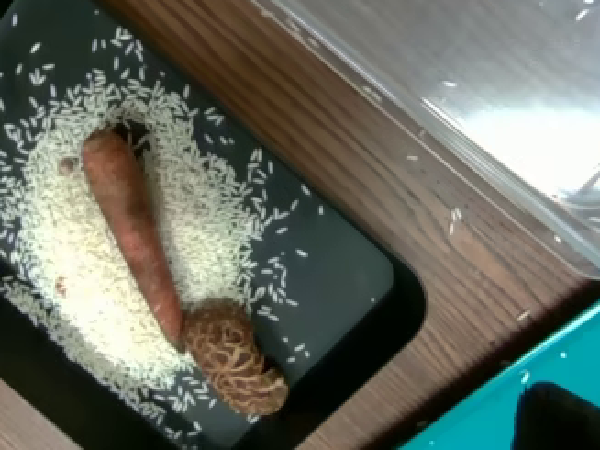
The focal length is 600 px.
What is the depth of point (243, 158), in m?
0.309
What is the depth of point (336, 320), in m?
0.318
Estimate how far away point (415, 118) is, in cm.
29.1
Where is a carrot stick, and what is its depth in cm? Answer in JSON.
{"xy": [114, 177], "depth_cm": 29.7}
